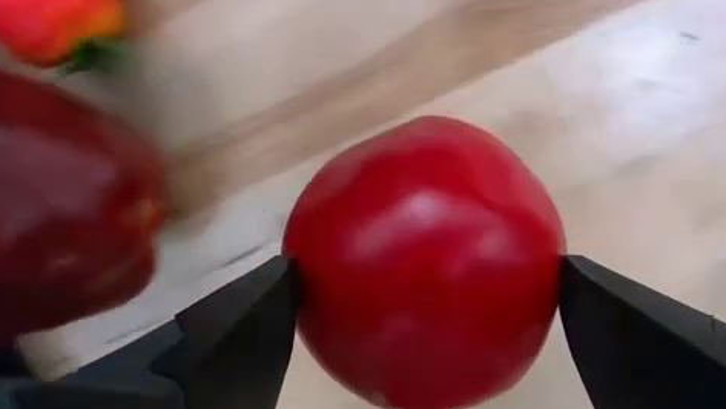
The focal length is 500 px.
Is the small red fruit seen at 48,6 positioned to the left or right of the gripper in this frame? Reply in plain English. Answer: To line up with the small red fruit seen at 48,6, the gripper must shift left.
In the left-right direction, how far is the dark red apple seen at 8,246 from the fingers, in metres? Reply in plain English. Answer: The lateral move that lines the hand up with the dark red apple seen at 8,246 is 0.096 metres to the left.
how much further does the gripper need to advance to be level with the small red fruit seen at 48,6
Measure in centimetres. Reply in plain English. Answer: The remaining forward travel before the fingers are even with the small red fruit seen at 48,6 is 4.3 centimetres.
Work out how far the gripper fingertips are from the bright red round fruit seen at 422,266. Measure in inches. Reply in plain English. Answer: Distance from the claw tips to the bright red round fruit seen at 422,266 is estimated at 0.7 inches.
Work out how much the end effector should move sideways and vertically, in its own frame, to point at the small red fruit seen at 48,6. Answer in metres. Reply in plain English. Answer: The alignment correction needed for the small red fruit seen at 48,6 in the gripper's own frame is 0.101 metres to the left and 0.058 metres up.
